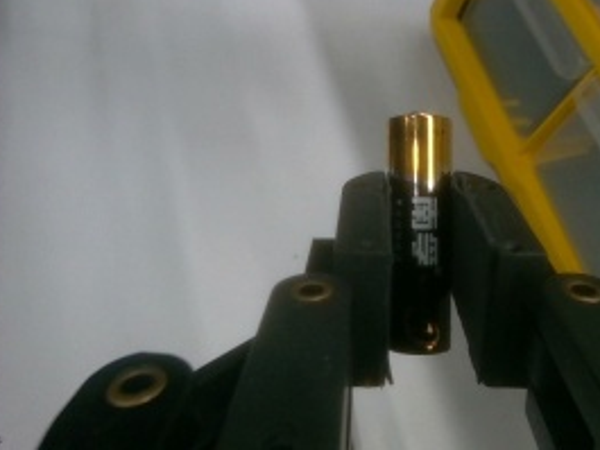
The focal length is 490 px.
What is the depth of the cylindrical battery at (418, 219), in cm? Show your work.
Real span ≈ 4.8 cm
Opposite edges: (418, 114), (418, 353)
Span in the image = 353 - 114 = 239 px
Depth = focal length * real span / span in the image = 490 * 4.8 / 239 = 9.8 cm
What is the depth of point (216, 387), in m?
0.06
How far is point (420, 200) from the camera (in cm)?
9.9
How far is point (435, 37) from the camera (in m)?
0.37
